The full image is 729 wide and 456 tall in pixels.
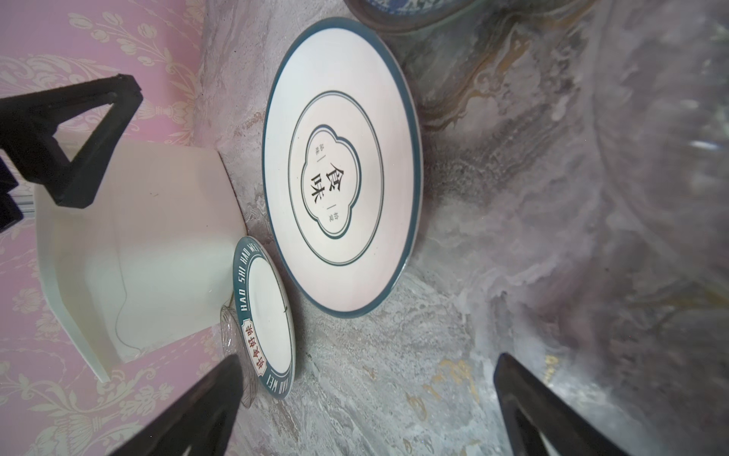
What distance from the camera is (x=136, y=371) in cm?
60.0

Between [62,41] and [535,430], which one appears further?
[62,41]

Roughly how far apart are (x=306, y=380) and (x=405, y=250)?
22.5cm

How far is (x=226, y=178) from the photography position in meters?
0.386

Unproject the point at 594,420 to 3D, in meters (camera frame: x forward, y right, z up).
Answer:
(0.094, 0.084, -0.069)

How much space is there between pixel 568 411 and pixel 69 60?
0.684 metres

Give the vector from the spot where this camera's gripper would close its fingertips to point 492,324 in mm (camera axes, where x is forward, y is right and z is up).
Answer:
(24, 59, 6)

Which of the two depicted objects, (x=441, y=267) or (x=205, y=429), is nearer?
(x=205, y=429)

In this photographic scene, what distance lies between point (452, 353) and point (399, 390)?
5.7 centimetres

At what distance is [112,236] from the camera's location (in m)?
0.261

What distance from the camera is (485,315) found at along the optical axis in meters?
0.120

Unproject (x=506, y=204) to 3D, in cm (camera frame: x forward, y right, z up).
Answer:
(10.8, 5.9, 0.7)

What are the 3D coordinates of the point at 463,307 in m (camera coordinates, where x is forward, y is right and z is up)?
(0.128, 0.048, -0.040)

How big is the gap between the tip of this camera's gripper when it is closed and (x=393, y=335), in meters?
0.079

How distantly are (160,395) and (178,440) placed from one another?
0.776 meters

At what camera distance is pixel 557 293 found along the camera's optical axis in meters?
0.098

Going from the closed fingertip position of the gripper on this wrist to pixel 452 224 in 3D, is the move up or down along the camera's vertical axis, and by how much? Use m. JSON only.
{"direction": "up", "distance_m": 0.050}

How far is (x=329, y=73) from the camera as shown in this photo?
171 millimetres

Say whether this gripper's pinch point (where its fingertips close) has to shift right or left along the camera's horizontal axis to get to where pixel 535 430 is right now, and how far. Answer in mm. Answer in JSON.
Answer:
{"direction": "right", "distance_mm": 53}

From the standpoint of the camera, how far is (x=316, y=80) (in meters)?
0.182

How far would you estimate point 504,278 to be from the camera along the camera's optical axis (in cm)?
11.2

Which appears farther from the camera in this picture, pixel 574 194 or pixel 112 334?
pixel 112 334

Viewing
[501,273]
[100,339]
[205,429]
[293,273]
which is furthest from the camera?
[100,339]

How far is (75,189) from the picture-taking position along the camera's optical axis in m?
0.155

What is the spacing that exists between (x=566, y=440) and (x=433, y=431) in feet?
0.372

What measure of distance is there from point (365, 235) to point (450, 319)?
0.224ft

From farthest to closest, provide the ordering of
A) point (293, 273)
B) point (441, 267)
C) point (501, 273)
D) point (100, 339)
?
point (100, 339) → point (293, 273) → point (441, 267) → point (501, 273)
